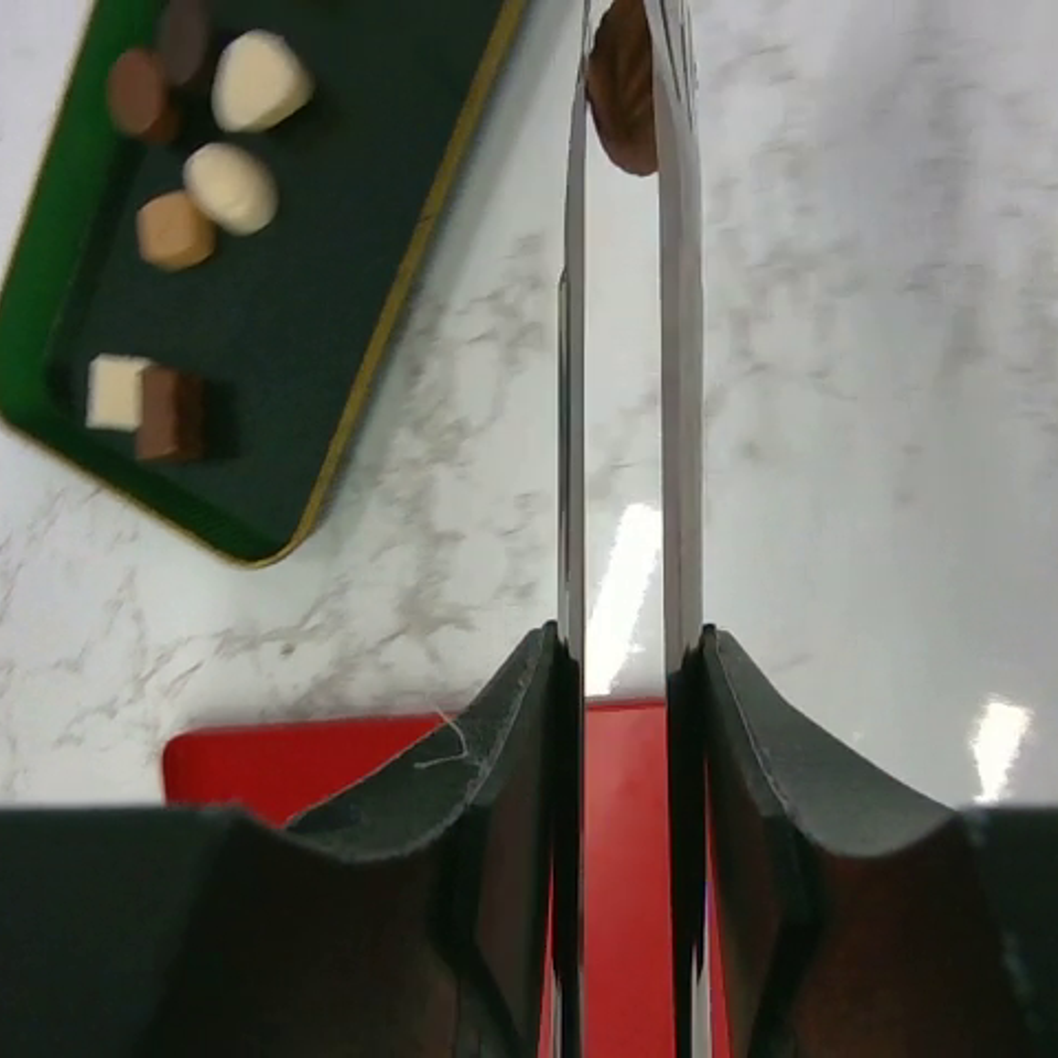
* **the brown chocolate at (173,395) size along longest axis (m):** 0.04
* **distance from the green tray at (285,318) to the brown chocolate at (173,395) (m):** 0.05
